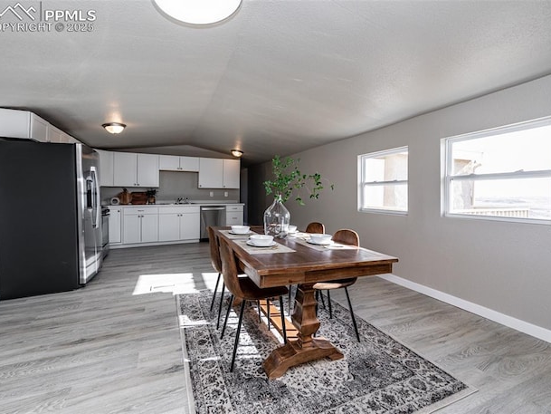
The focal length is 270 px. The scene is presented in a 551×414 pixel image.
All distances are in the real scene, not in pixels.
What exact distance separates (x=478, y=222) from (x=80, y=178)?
4.30m

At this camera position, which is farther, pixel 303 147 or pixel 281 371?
pixel 303 147

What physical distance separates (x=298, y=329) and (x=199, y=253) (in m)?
3.83

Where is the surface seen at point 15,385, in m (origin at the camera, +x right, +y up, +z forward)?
(-1.57, -1.08, 1.64)

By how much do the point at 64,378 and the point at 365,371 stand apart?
1916 mm

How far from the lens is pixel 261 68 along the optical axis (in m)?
2.53

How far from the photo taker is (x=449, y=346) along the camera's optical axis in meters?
2.09

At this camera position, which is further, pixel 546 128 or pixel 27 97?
pixel 27 97

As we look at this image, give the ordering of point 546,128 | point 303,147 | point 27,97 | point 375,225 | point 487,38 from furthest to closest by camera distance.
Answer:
1. point 303,147
2. point 375,225
3. point 27,97
4. point 546,128
5. point 487,38

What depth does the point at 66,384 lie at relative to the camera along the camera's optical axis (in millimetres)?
1651

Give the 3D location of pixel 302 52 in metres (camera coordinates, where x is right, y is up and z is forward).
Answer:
(0.21, 1.21, 2.16)

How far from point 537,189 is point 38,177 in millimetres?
4855

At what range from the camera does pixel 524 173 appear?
7.91ft

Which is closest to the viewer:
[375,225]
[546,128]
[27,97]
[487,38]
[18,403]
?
[18,403]

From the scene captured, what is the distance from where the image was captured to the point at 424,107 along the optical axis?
2.97 meters

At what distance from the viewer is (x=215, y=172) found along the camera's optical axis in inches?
278

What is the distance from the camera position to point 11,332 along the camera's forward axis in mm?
2236

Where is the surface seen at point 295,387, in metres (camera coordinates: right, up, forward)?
(0.12, -1.08, 1.65)

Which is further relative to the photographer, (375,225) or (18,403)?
(375,225)

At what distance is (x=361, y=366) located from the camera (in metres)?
1.85

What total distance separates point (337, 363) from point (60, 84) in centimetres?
333

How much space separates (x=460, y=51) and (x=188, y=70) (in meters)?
2.22

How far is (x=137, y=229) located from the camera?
19.4 ft
